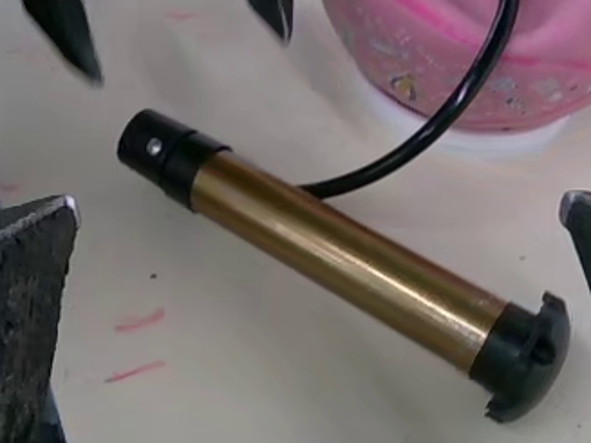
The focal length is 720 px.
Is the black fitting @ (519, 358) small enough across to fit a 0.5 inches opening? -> no
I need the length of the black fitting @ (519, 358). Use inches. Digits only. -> 1.8
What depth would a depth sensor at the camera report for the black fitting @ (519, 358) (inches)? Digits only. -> 8.8
